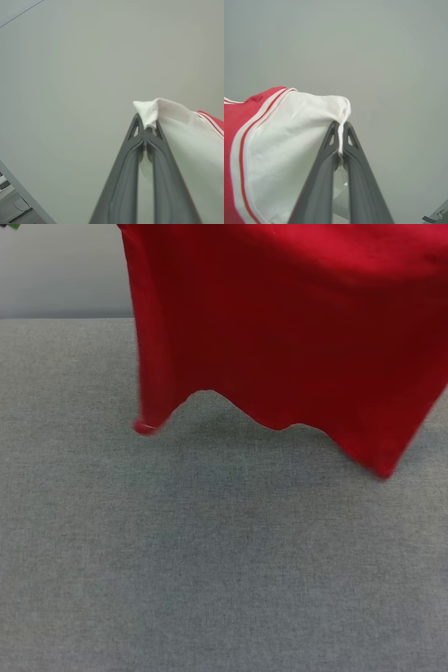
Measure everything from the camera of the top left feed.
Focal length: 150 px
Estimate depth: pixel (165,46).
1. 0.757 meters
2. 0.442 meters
2. 0.442 meters

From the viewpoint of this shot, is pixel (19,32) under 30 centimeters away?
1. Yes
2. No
2. No

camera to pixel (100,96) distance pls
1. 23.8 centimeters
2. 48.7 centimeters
2. 48.7 centimeters

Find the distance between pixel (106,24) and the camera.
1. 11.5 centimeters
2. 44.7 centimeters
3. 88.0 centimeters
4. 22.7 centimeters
2. 44.7 centimeters

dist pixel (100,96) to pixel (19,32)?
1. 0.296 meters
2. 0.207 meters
1. 0.296 meters

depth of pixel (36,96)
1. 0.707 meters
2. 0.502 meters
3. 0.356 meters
2. 0.502 meters

